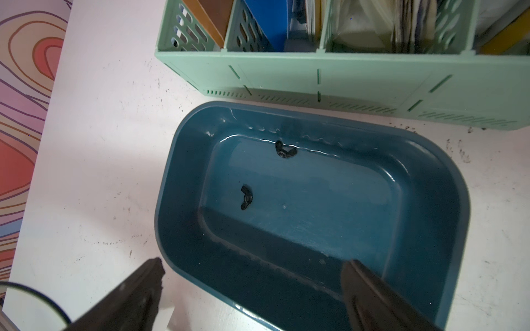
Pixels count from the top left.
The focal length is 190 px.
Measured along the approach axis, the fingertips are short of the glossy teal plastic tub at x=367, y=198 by 95 millimeters.
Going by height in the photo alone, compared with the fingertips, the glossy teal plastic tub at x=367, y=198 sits higher.
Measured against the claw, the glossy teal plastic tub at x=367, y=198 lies right.
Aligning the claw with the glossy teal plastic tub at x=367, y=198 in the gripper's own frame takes 114 millimeters right and 25 millimeters down.
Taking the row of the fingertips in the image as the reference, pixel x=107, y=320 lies below it.
